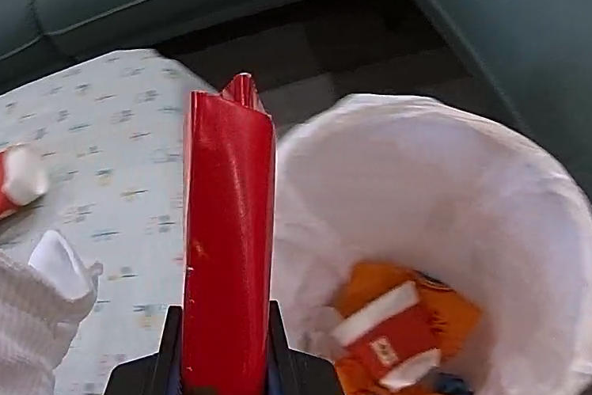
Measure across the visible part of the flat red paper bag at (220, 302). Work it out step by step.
Actual span ≈ 1.7 cm
Opposite edges: (183, 301), (270, 304)
Span in the image = √((270 − 183)² + (304 − 301)²) = 87 px
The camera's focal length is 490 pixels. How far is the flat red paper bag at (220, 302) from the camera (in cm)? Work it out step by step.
Distance from the camera = focal length × actual span / span in the image = 490 × 1.7 / 87 = 9.6 cm
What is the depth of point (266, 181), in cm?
10.2
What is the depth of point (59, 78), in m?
0.522
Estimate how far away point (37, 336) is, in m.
0.173
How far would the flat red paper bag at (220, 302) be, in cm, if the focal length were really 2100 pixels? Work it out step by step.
Distance from the camera = focal length × actual span / span in the image = 2100 × 1.7 / 87 = 41.0 cm
